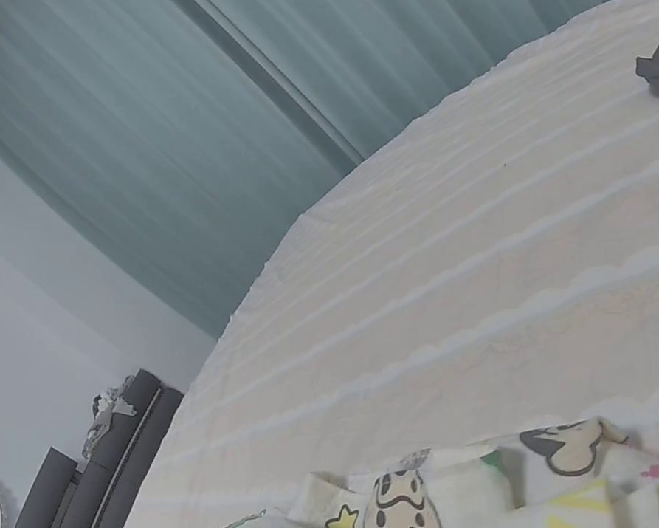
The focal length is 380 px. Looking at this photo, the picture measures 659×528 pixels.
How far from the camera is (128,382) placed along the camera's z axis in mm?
2224

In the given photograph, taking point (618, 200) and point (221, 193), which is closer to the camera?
point (618, 200)

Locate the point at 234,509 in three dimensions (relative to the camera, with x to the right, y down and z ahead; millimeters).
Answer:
(-97, 205, 302)

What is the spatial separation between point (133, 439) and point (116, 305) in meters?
0.78

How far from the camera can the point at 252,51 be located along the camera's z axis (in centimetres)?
145.0

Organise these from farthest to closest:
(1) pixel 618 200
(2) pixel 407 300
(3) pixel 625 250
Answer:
(2) pixel 407 300, (1) pixel 618 200, (3) pixel 625 250

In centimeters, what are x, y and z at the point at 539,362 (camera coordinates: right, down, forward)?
(9.2, 4.2, 14.9)

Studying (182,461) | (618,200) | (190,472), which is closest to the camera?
(618,200)

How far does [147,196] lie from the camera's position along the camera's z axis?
201.5 cm

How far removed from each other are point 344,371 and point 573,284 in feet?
0.63

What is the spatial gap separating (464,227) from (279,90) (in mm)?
1371

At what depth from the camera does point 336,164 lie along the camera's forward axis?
1.60 metres

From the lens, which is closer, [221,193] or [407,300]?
[407,300]

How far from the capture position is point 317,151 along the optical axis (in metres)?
1.59

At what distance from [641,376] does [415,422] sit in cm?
12.0

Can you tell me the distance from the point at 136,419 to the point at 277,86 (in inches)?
70.90

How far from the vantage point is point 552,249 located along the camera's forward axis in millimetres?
202

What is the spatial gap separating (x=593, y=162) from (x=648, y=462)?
236 millimetres

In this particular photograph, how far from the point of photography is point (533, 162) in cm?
31.3

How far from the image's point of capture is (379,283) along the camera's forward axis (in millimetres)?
379

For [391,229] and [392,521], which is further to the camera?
[391,229]

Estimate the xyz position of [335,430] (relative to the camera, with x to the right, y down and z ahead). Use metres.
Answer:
(0.000, 0.112, 0.253)

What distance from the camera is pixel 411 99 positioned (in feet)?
4.45
